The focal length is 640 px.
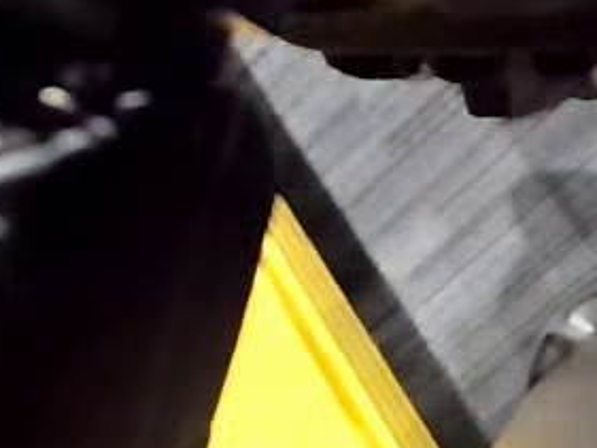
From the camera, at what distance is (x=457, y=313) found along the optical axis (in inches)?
26.10

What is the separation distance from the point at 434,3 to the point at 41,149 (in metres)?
0.035

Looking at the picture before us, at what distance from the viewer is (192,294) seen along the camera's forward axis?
7.1 centimetres

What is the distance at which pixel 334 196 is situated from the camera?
2.417 ft

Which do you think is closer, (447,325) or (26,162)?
(26,162)

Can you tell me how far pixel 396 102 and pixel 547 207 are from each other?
20.2cm

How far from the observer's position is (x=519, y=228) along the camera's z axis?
0.625m

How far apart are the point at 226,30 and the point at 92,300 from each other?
0.027m

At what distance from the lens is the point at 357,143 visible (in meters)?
0.719

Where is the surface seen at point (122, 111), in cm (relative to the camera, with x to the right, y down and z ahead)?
(-1.4, -0.9, 5.6)

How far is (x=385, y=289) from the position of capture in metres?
0.707

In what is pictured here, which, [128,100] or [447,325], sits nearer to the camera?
[128,100]

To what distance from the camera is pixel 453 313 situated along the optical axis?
0.666 metres

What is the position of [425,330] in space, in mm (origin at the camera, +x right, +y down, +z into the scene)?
(135, 117, 683)

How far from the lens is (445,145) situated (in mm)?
665

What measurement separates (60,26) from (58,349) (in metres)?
0.025

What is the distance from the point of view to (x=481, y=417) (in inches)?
25.69

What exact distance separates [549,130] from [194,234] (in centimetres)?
60.1

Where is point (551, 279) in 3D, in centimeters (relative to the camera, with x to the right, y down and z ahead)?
(25.0, 5.9, 60.9)
